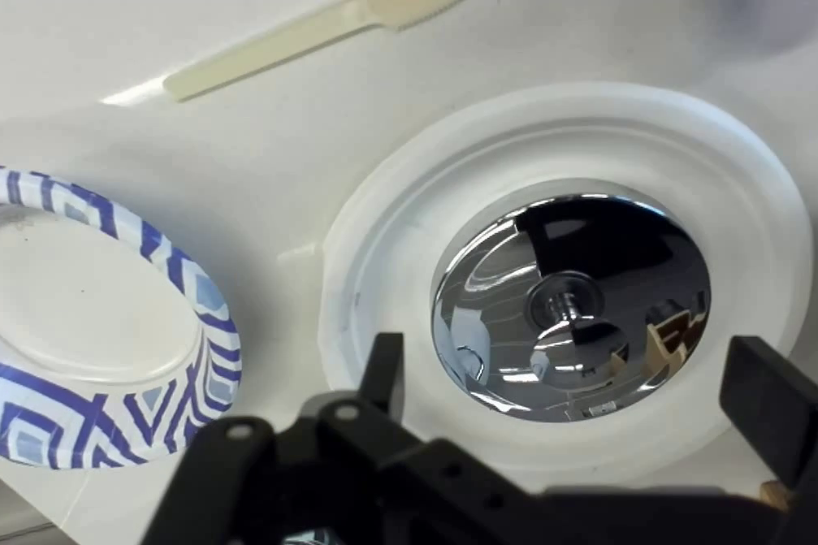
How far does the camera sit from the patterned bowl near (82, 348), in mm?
Approximately 281 mm.
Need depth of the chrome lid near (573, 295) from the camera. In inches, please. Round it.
Around 11 in.
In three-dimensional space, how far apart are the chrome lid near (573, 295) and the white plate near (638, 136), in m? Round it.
I get 0.08 m.
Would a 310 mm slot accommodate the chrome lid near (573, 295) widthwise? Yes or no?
Yes.
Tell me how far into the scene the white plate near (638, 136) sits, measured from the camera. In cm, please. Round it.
23 cm, roughly.
